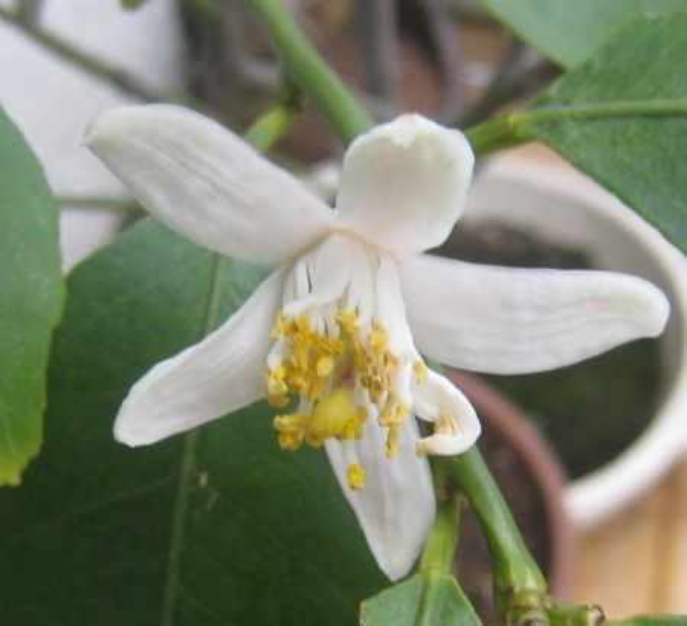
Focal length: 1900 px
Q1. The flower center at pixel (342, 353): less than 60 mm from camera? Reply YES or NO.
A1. NO

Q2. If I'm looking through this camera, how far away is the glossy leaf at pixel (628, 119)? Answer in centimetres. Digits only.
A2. 15.8

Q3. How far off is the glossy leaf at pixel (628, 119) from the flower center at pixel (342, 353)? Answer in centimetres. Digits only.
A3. 3.2

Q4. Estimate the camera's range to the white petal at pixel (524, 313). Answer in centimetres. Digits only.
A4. 14.7

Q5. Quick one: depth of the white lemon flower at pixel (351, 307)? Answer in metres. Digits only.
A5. 0.148

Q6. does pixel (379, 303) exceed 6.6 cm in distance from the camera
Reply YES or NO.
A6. YES

